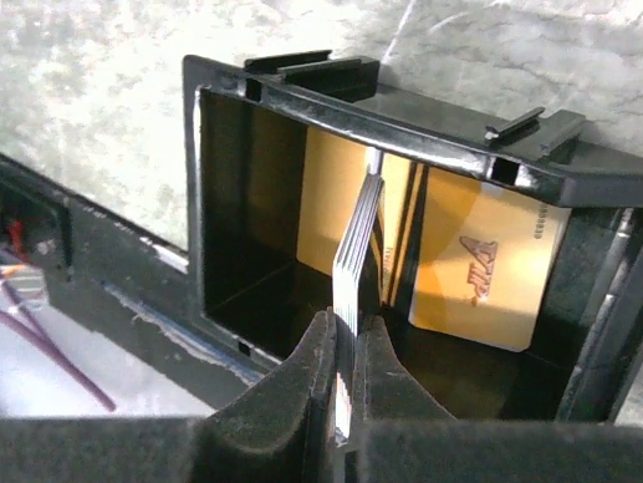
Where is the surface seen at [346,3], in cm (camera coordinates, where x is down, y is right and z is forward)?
(-10.4, 1.1, 23.8)

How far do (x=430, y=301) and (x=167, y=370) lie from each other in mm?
271

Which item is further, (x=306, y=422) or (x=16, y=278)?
(x=16, y=278)

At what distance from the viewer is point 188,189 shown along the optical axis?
0.747 feet

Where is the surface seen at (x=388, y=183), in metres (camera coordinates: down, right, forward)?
(-0.025, 0.030, 0.234)

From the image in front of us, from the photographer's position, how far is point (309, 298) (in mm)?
266

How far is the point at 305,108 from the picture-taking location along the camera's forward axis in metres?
0.173

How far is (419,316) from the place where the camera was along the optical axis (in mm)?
248

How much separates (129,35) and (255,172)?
15.3 centimetres

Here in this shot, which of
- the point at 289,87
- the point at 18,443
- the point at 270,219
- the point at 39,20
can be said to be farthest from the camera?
the point at 39,20

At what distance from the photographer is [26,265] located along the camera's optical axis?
0.520 meters

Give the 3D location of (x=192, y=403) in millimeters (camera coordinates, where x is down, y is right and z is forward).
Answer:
(129, -101, 436)

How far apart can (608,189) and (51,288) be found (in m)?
0.496

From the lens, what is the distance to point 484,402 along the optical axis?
0.211 meters

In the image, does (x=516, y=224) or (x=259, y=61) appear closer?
(x=259, y=61)

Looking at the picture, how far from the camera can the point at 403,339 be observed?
0.796ft

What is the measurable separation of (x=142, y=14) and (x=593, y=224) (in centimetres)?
26.7

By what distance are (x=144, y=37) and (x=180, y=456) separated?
33.3 cm

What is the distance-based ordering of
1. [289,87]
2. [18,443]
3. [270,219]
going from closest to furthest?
1. [18,443]
2. [289,87]
3. [270,219]

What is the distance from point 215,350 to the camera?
15.41 inches

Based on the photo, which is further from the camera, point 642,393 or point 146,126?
point 146,126

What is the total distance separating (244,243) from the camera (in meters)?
0.256

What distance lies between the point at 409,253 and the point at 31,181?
0.349m
